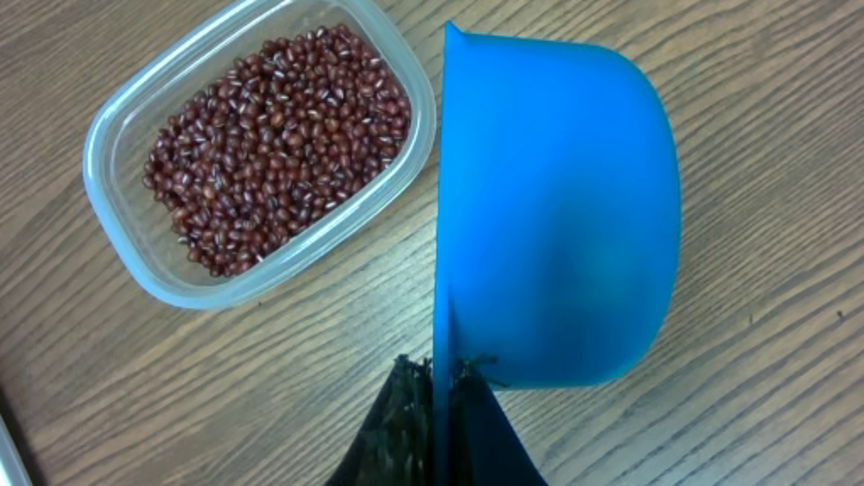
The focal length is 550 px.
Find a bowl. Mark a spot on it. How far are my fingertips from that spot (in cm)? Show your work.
Where the fingertips would meet: at (448, 394), depth ≈ 9.5 cm
Bowl: at (303, 0), depth ≈ 26.2 cm
Ahead = object depth - fingertip depth = 26.2 - 9.5 = 16.7 cm
Right of the fingertips ≈ -7.0 cm
Down from the fingertips ≈ -12.6 cm
Distance = sqrt(ahead^2 + right^2 + down^2) = sqrt(16.7^2 + (-7.0)^2 + (-12.6)^2) = 22.1 cm
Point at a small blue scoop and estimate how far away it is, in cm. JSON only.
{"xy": [558, 227], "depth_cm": 9.5}
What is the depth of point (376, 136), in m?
0.270
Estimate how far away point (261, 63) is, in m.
0.274
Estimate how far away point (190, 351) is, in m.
0.315
